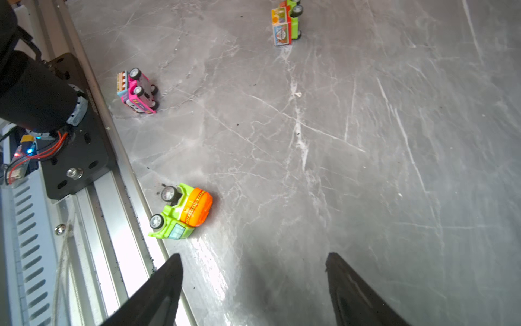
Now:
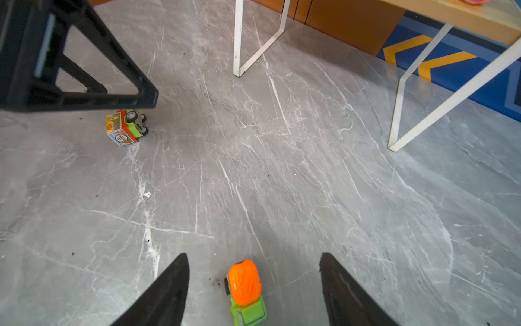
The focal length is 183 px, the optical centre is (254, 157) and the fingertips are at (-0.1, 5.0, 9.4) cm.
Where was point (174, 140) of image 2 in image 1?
[327, 49]
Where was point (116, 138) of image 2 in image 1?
[277, 34]
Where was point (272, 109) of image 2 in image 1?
[458, 30]
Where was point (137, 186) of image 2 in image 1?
[289, 85]
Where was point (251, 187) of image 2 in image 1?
[416, 114]
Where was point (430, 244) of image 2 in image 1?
out of view
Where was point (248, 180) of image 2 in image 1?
[412, 107]
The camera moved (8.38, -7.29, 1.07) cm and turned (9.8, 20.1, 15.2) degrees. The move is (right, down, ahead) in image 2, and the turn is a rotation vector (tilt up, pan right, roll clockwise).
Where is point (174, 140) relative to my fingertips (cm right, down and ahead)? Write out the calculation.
Same point in image 1: (327, 49)
Lens distortion: small
Corrected for the turn = (327, 49) rotated by (-9.8, -20.1, -15.2) degrees = (234, 86)
Disparity in x = 234 - 174 = 60 px
Pixels from centre = 234 - 254 = -20 px
Depth = (focal length * move right - pixels from centre * move ahead) / disparity = (183 * 8.38 - (-20) * 1.07) / 60 = (1533.54 - (-21.4)) / 60 = 1554.94 / 60 = 25.9 cm
Right of the camera: about -11.2 cm
Down from the camera: about -2.2 cm
Offset = (right, down, depth) - fingertips = (-11.2, -2.2, 25.9) - (-0.1, 5.0, 9.4) = (-11.1, -7.2, 16.5) cm
Between the fingers? no
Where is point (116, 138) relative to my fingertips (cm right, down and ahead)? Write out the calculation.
Same point in image 1: (277, 34)
Lens distortion: small
Corrected for the turn = (277, 34) rotated by (-9.8, -20.1, -15.2) degrees = (185, 77)
Disparity in x = 185 - 116 = 69 px
Pixels from centre = 185 - 254 = -69 px
Depth = (focal length * move right - pixels from centre * move ahead) / disparity = (183 * 8.38 - (-69) * 1.07) / 69 = (1533.54 - (-73.83)) / 69 = 1607.37 / 69 = 23.3 cm
Right of the camera = (x - centre x) * depth / focal length = (116 - 254) * 23.3 / 183 = -17.6 cm
Down from the camera = (y - centre y) * depth / focal length = (138 - 157) * 23.3 / 183 = -2.4 cm
Offset = (right, down, depth) - fingertips = (-17.6, -2.4, 23.3) - (-0.1, 5.0, 9.4) = (-17.5, -7.4, 13.9) cm
Between the fingers? no
